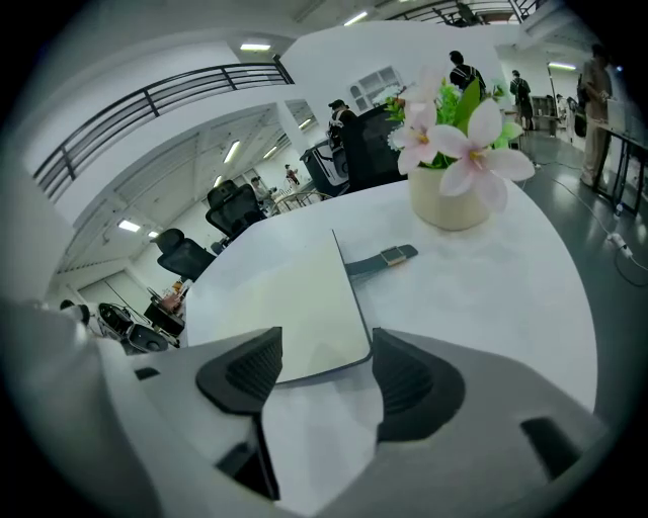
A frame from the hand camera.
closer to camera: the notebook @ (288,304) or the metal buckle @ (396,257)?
The metal buckle.
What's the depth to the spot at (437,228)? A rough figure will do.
19 cm.
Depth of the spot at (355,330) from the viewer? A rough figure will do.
14 cm.
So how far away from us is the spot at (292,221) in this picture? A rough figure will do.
54 cm.
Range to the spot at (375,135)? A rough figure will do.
63 cm.
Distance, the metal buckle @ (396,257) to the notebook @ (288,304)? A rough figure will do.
17 cm.
